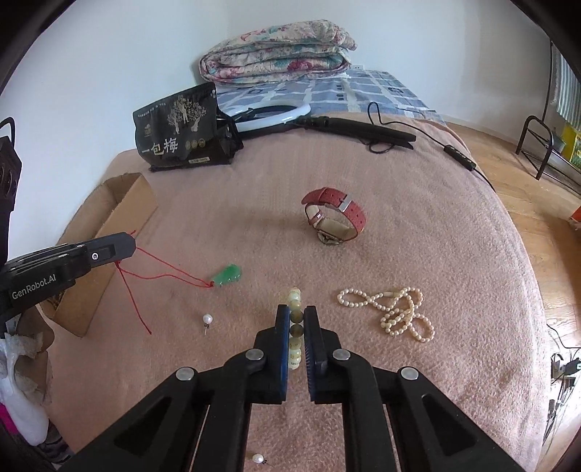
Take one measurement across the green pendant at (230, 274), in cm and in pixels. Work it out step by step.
Physical size ≈ 3.1 cm
Edges: (214, 285), (240, 268)
Size in pixels = √((240 − 214)² + (285 − 268)²) = 31 px
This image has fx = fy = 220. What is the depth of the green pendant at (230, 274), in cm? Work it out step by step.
Depth = focal length × physical size ÷ size in pixels = 220 × 3.1 ÷ 31 = 22.0 cm
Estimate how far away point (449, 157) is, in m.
0.302
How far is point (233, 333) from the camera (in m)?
0.182
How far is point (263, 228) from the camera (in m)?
0.249
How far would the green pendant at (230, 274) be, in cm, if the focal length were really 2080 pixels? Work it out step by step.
Depth = focal length × physical size ÷ size in pixels = 2080 × 3.1 ÷ 31 = 208.0 cm
